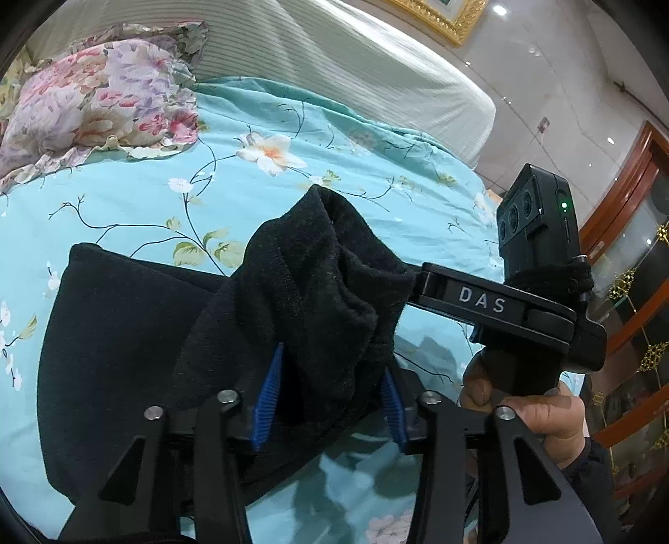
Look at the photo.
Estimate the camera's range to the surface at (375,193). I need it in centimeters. Roughly 37.9 centimeters
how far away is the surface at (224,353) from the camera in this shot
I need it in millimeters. Roughly 113 millimeters
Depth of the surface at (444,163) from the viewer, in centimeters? Roughly 57.0 centimeters
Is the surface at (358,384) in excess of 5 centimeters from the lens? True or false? True
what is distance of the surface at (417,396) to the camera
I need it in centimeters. Roughly 7.7 centimeters
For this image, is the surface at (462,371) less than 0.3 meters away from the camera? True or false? True
